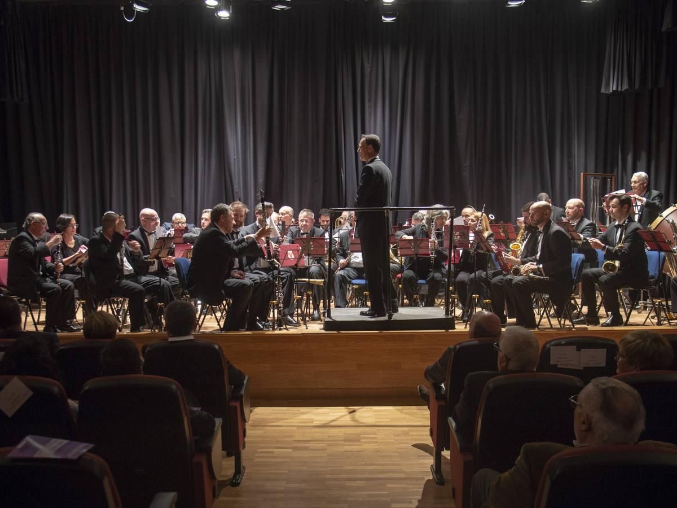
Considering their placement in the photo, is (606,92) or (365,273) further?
(606,92)

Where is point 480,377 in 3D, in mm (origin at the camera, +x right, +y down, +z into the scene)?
(649, 564, 2832)

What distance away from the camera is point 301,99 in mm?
10486

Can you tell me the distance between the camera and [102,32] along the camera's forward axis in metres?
10.3

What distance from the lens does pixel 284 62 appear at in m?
10.4

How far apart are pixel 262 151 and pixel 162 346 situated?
7682mm

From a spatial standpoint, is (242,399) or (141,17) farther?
(141,17)

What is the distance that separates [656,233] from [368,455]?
384 centimetres

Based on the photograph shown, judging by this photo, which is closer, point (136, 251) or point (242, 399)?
point (242, 399)

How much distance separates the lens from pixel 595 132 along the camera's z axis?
10.4 m

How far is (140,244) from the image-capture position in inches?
271

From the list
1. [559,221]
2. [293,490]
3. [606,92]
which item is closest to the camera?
[293,490]

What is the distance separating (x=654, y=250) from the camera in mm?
6419

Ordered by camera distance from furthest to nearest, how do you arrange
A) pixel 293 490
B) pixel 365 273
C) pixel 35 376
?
pixel 365 273
pixel 293 490
pixel 35 376

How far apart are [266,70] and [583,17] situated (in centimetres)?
534

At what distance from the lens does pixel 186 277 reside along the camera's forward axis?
6.46 m

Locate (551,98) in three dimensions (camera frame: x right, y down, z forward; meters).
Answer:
(3.57, -2.61, 10.45)

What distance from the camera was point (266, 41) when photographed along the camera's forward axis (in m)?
10.4

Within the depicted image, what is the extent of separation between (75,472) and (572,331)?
4599mm

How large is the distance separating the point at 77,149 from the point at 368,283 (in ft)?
23.0

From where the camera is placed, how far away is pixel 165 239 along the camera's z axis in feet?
20.0

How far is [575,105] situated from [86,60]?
8183 millimetres

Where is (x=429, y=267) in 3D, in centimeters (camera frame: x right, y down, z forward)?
(113, 17, 778)
